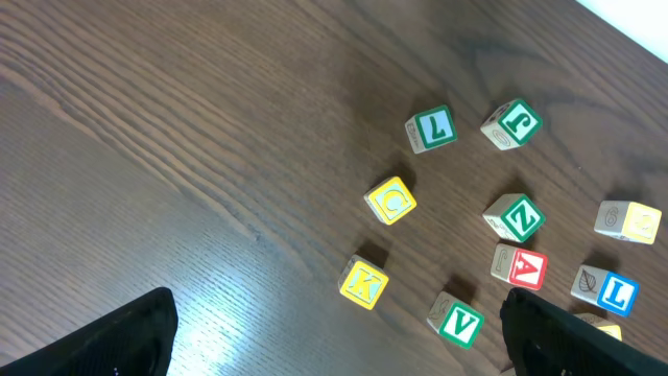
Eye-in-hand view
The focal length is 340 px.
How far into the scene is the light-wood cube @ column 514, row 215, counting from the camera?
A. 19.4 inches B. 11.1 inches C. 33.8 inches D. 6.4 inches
B. 11.1 inches
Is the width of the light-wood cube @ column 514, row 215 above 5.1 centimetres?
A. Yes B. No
B. No
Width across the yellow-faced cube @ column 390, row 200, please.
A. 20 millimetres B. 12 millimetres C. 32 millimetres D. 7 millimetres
C. 32 millimetres
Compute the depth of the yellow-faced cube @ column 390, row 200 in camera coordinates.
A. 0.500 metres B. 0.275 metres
B. 0.275 metres
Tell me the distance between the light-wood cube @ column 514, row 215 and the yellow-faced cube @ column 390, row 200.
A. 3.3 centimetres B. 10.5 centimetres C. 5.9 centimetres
B. 10.5 centimetres
